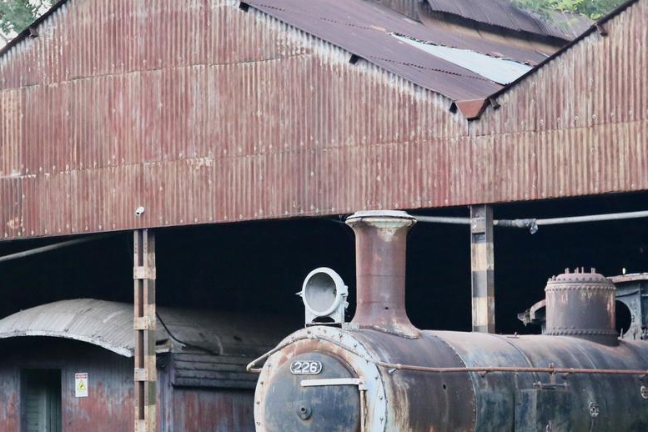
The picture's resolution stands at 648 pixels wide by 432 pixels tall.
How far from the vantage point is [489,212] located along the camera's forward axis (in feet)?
59.8

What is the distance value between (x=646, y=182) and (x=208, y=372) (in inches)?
287

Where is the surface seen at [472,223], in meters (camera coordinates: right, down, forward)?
(1.67, 0.09, 18.28)

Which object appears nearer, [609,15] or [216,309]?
[609,15]

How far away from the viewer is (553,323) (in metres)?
15.2

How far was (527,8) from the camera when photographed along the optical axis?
97.3 ft

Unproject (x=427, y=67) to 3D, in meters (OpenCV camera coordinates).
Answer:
(1.31, -1.87, 20.74)

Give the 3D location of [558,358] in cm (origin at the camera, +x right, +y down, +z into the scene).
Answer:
(204, 123, 1410)

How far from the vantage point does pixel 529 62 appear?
26.2 meters

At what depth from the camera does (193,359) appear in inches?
856

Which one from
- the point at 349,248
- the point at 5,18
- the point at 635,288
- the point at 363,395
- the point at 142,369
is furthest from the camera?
the point at 5,18

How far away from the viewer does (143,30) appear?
21.1m

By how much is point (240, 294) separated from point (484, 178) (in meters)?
8.06

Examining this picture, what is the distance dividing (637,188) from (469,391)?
4906 mm

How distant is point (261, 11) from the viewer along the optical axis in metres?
20.0

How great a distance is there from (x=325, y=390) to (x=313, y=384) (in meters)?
0.13

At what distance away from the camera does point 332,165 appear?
19245 millimetres

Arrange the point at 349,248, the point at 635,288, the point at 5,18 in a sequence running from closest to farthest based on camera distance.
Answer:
the point at 635,288 → the point at 349,248 → the point at 5,18

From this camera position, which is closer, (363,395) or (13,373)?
(363,395)

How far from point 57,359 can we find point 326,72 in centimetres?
599

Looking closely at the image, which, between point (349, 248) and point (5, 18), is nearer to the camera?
point (349, 248)

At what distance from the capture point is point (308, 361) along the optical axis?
13025mm

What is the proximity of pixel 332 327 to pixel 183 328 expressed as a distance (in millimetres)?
9284
